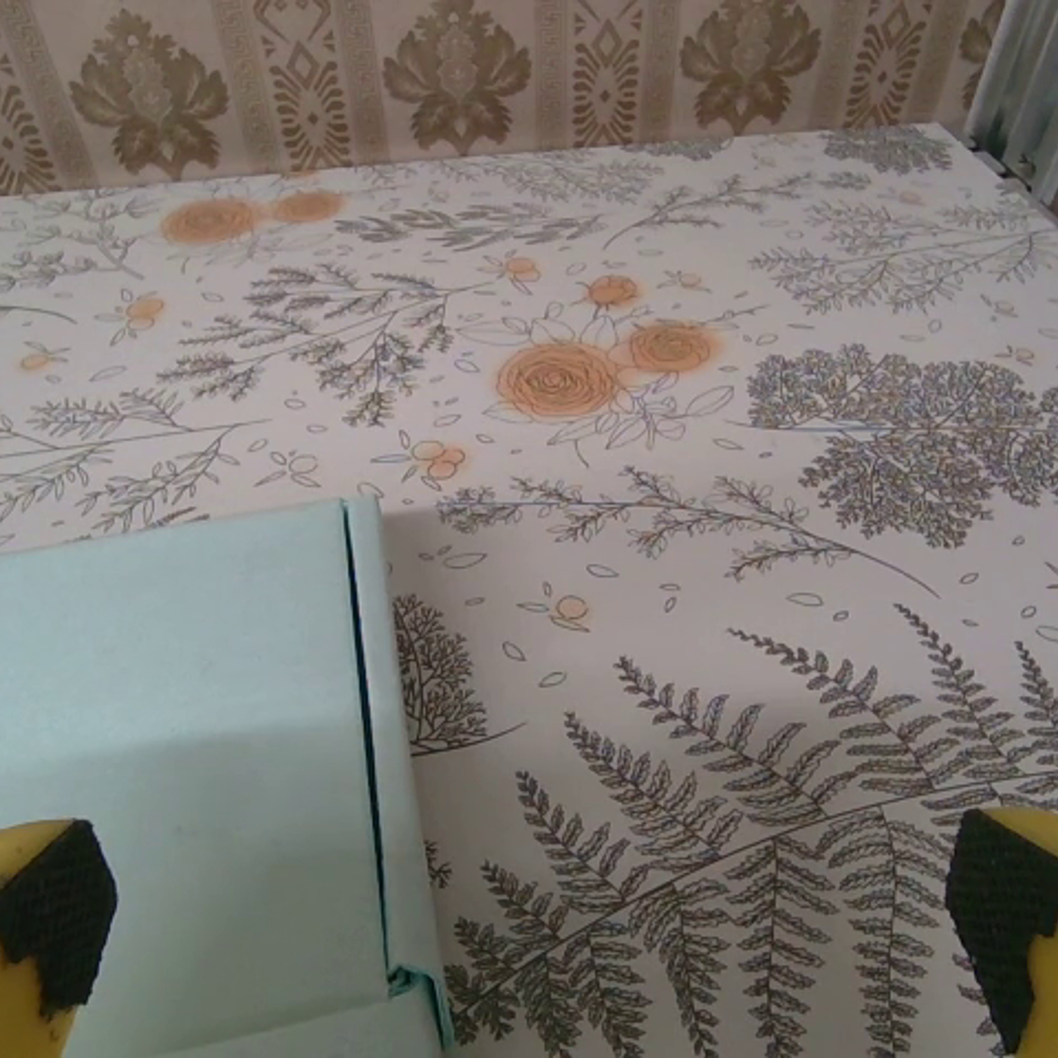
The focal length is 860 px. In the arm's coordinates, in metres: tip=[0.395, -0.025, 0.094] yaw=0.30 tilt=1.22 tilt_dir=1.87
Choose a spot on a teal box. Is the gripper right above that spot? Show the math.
Teal box: pixel (98, 706)
Where the gripper would land: (544, 1052)
Offset right in the image ≈ -0.076 m
Offset up in the image ≈ 0.045 m
Image right, in the arm's axes = (cos(yaw), sin(yaw)) = (cos(0.30), sin(0.30)) = (0.955, 0.296)
Image up, in the arm's axes = (-sin(yaw), cos(yaw)) = (-0.296, 0.955)
Move = offset right × image right + offset up × image up = -0.076 × (0.955, 0.296) + 0.045 × (-0.296, 0.955) = (-0.086, 0.020) m
Target = tip + move = (0.395, -0.025) + (-0.086, 0.020) = (0.309, -0.005) m
Distance to move = √((-0.086)² + 0.020²) = 0.088 m
Lined up (within 0.02 m)? 0.088 ≥ 0.02, so no
